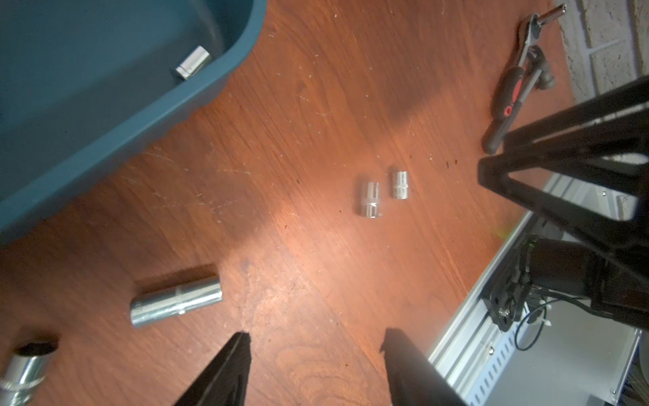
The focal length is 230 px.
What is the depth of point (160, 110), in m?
0.09
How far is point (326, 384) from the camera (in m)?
0.20
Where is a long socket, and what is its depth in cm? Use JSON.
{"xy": [175, 300], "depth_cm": 13.5}
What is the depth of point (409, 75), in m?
0.23
